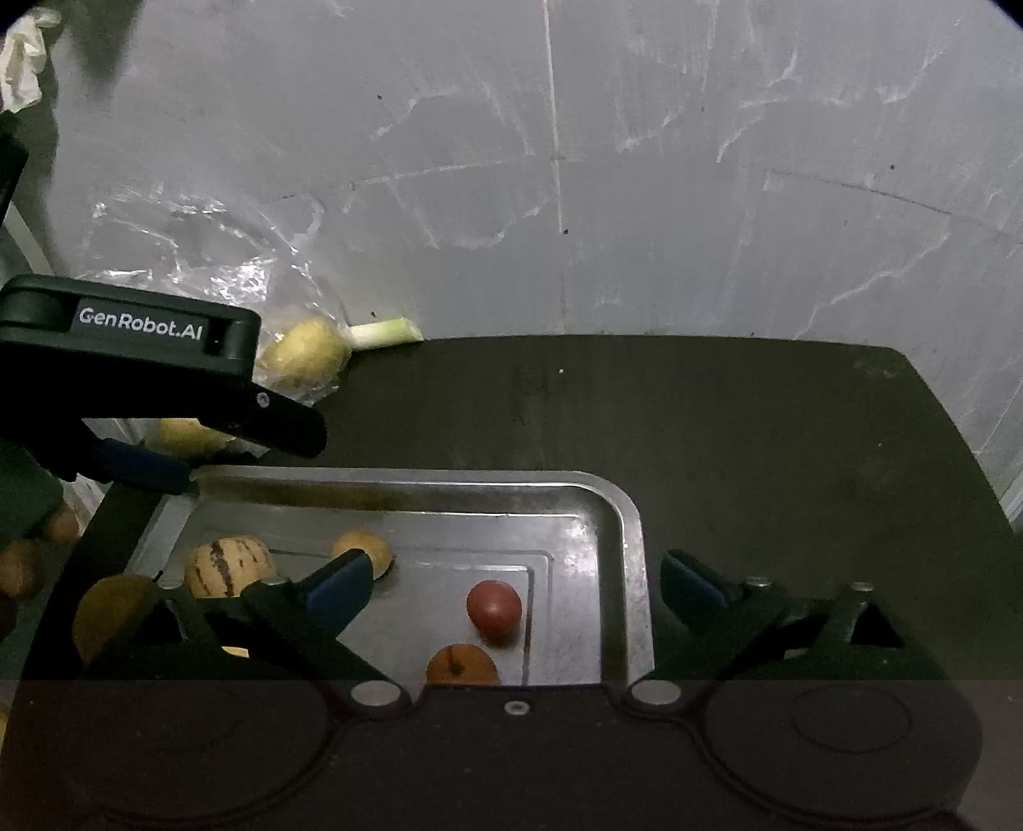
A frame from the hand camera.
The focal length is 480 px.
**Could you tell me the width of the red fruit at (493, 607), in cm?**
2.3cm.

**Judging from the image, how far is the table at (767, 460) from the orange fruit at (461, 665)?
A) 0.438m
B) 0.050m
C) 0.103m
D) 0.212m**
D

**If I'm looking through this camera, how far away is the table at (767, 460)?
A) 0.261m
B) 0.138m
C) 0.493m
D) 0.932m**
A

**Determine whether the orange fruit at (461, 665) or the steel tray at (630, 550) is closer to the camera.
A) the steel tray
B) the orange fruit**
B

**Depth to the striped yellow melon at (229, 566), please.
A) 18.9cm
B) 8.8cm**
A

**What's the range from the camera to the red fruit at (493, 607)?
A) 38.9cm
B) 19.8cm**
B

